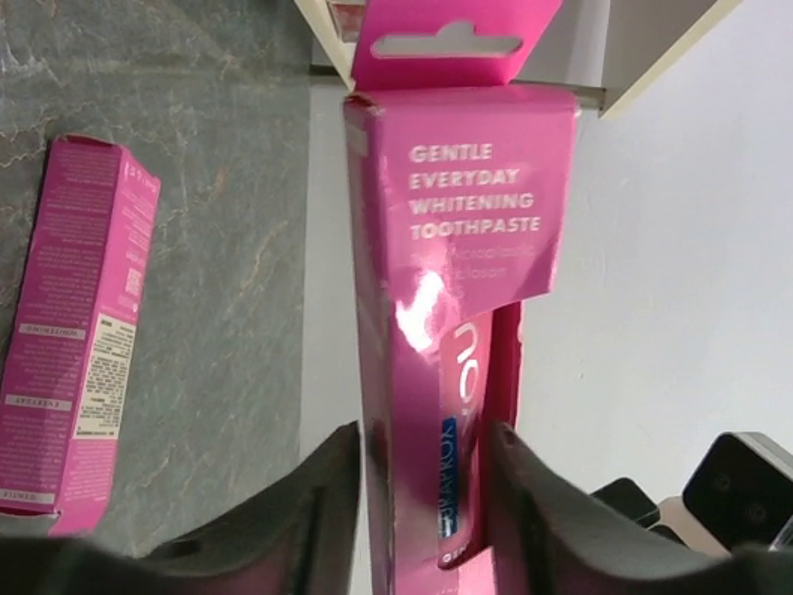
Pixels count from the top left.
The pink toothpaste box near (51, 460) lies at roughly 23.5 cm from the camera.
